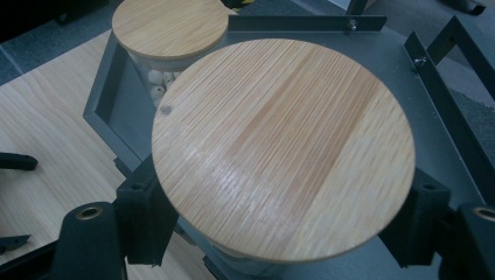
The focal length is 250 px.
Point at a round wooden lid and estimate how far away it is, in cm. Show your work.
Position in the image: (283, 142)
Edge pixels: (153, 151), (413, 151)
Span in the image = 413 - 153 = 260 px
Real span ~ 5.3 cm
Depth = focal length * real span / span in the image = 250 * 5.3 / 260 = 5.1 cm
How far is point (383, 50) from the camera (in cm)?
25.6
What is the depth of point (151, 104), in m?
0.215
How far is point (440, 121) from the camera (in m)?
0.214
